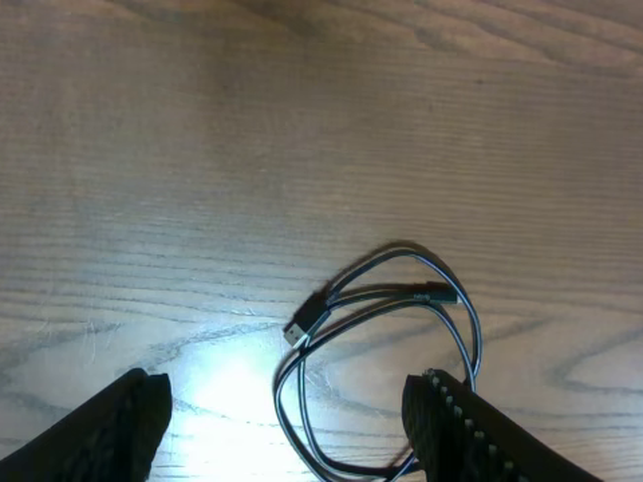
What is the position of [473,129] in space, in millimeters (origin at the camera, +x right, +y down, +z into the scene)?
(100, -74, 297)

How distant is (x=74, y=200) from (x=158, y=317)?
86 millimetres

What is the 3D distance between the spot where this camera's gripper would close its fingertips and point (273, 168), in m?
0.192

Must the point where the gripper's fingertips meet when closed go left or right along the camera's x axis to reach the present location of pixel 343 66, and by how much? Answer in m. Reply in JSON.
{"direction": "right", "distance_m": 0.021}

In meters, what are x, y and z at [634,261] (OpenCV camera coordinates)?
(0.235, 0.016, 0.344)

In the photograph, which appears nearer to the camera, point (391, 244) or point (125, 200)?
point (125, 200)

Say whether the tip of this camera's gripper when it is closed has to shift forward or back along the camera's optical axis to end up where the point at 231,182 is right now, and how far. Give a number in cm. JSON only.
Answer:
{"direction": "forward", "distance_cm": 16.8}

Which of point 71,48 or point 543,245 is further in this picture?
point 543,245

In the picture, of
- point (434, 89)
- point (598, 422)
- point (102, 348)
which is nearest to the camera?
point (102, 348)

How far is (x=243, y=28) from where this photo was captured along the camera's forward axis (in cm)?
25.2

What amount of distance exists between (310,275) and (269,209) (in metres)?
0.050

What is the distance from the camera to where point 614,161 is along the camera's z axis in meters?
0.327

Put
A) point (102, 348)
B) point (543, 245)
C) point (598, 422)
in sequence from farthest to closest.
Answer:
point (598, 422), point (543, 245), point (102, 348)

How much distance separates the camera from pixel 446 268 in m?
0.307

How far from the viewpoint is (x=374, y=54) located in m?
0.273

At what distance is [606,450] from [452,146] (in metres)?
0.281

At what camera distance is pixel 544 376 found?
34.1 centimetres

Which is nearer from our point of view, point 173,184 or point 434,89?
point 173,184

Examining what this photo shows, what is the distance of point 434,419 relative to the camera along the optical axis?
9.1cm

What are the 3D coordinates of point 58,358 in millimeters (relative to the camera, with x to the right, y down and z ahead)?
(-161, 72, 253)

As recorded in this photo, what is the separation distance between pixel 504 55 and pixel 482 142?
58mm

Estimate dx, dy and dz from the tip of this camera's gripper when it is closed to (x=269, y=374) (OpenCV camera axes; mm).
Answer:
(-27, 55, 193)

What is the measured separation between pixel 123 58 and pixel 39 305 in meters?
0.154

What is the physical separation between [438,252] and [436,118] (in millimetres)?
89

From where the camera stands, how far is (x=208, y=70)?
0.822 ft

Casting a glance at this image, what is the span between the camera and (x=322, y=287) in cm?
28.7

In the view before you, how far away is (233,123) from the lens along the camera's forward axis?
0.848 feet
